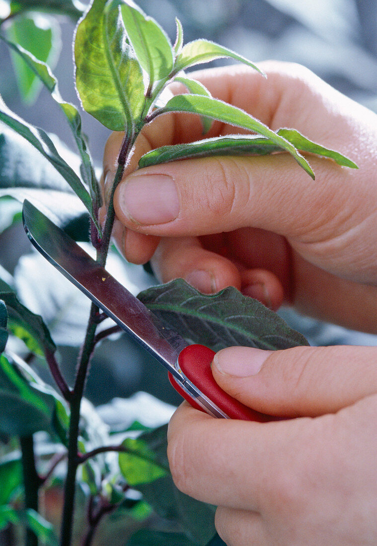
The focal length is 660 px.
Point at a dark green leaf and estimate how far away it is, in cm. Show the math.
Pixel: (219, 318)
Edges: (139, 295), (306, 343)
Span in the image = sqrt((306 - 139)^2 + (343 - 295)^2) = 174 px
Actual span ≈ 4.5 cm
Depth = focal length * actual span / span in the image = 660 * 4.5 / 174 = 17.1 cm
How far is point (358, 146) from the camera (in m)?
0.199
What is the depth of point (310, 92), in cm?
21.7
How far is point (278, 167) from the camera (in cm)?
18.6
